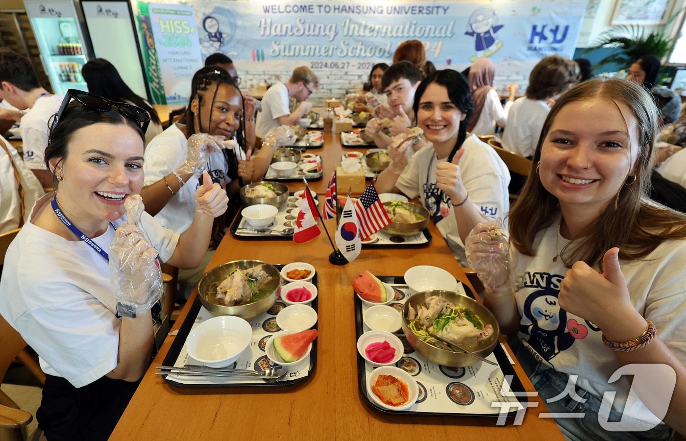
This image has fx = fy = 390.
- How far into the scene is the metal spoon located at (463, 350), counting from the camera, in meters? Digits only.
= 0.733
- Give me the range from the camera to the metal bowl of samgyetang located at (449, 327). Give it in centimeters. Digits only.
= 78.1
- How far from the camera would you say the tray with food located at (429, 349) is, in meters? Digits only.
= 0.724
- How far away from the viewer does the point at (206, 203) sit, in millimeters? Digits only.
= 964
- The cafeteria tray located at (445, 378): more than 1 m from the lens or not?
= nope
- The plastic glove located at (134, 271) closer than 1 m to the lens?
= yep
